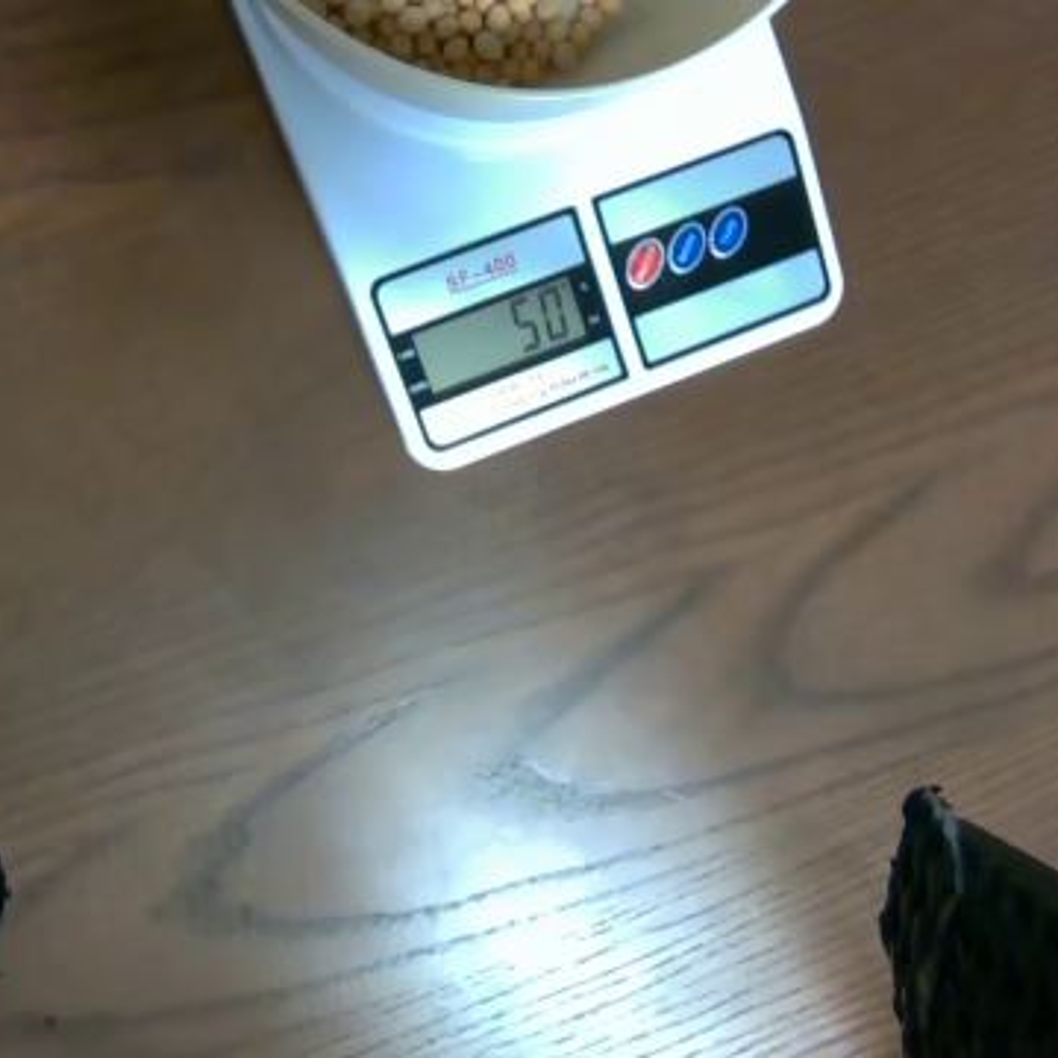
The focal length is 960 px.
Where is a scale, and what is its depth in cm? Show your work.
Location: (606, 295)
Edge pixels: (326, 242), (784, 65)
Apparent size = sqrt((784 - 326)^2 + (242 - 65)^2) = 491 px
Physical size: about 15.1 cm
Depth = focal length * physical size / apparent size = 960 * 15.1 / 491 = 29.5 cm
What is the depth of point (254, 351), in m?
0.30
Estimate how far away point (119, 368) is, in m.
0.30
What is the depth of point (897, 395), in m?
0.33
